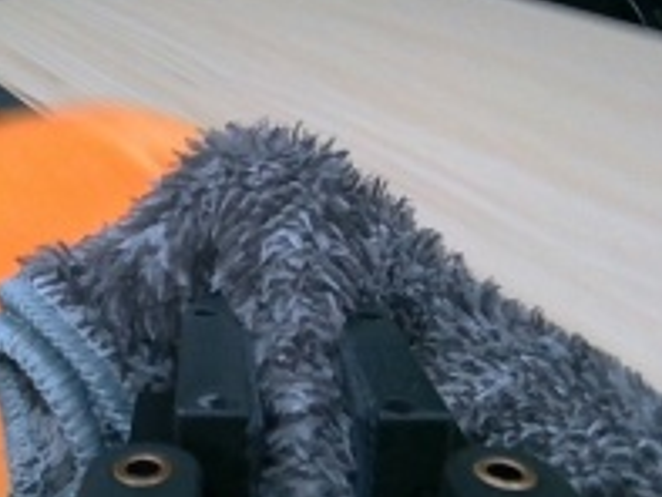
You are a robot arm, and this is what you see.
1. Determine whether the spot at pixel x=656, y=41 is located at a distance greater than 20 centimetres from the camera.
yes
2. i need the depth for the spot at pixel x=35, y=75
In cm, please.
about 43.2 centimetres
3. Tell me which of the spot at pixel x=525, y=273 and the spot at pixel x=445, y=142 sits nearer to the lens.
the spot at pixel x=525, y=273
